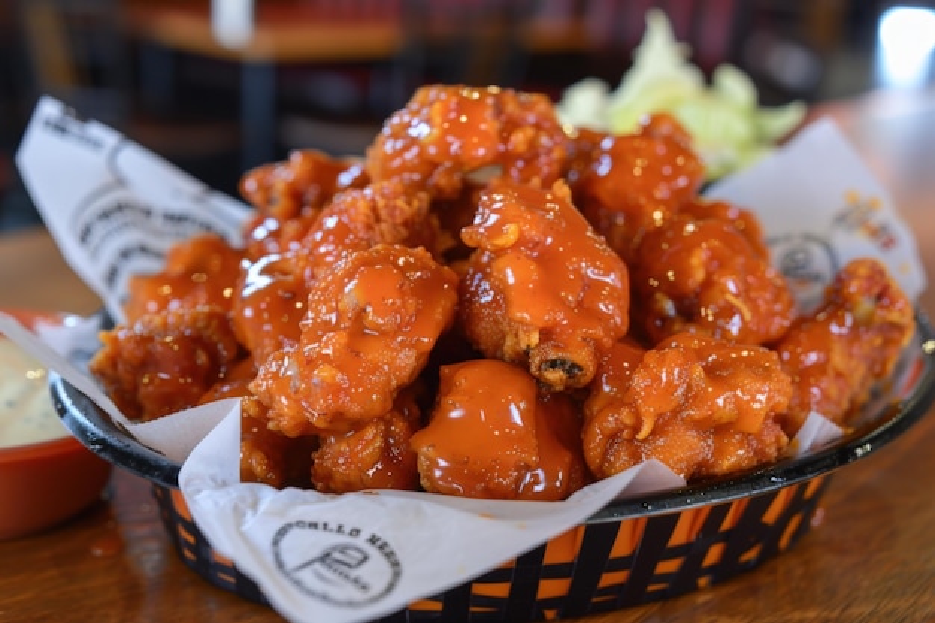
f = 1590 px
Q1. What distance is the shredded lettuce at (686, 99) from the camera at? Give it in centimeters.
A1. ~70.8 centimeters

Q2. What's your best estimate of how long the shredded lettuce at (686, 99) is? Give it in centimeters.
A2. ~10.0 centimeters

